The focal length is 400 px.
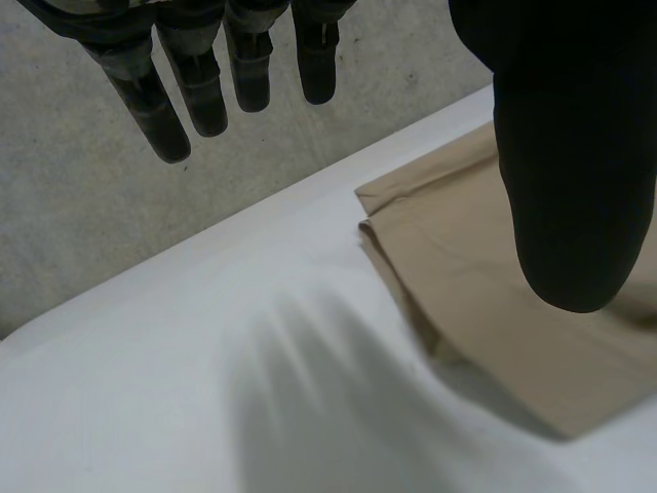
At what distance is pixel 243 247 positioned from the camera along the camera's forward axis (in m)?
0.492

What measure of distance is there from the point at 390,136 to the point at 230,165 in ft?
0.942

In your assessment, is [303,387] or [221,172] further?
[221,172]

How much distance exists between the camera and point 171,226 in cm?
64.5

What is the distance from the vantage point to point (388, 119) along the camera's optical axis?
2.375ft

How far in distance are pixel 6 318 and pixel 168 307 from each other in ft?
1.260

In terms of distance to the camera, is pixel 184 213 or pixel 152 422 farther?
pixel 184 213

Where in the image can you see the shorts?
(482, 289)

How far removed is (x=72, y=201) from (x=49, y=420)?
38.5 cm

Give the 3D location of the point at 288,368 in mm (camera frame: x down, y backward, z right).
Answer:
(72, -245, -25)

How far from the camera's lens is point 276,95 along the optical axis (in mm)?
646

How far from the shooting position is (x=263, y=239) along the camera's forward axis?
1.609 ft

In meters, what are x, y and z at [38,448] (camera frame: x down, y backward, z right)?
(0.138, -0.278, -0.202)

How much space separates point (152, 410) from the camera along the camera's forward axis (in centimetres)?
26.1

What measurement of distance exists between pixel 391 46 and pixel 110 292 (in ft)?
1.949

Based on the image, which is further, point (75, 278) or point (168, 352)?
point (75, 278)

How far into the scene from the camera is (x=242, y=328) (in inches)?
12.15

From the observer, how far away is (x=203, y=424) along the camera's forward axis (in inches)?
8.97
